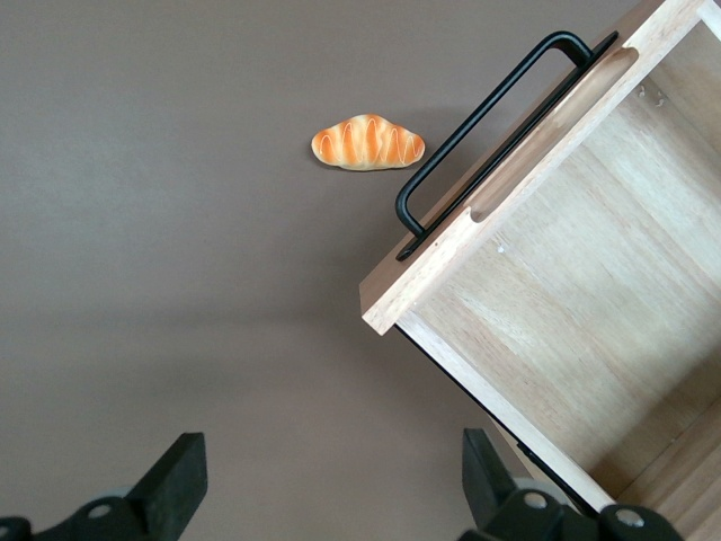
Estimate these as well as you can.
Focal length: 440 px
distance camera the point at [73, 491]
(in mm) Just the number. 584
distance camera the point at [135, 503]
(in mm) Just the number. 110
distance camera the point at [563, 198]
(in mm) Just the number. 365
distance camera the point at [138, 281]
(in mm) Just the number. 550
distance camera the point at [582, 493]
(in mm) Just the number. 292
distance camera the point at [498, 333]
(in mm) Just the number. 374
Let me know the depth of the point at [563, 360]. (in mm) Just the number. 384
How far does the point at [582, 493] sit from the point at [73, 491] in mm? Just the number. 628
